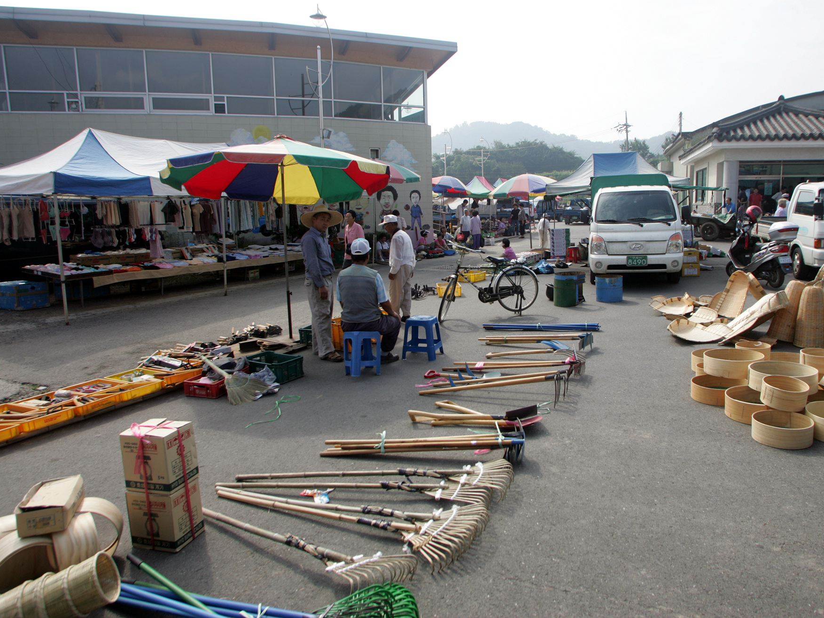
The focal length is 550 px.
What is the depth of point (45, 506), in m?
2.557
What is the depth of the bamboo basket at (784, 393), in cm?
436.7
